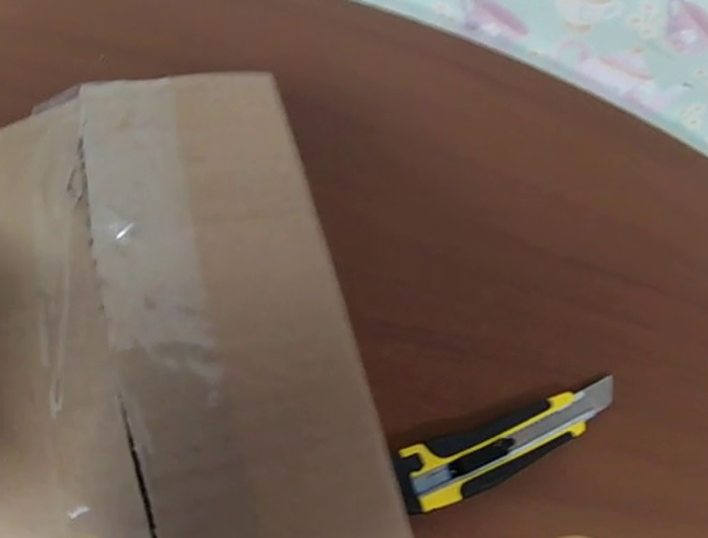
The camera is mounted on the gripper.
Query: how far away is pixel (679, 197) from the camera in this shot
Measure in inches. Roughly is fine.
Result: 18
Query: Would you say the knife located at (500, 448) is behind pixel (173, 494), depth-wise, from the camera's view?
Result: yes
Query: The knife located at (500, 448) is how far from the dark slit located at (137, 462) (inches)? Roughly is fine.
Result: 9
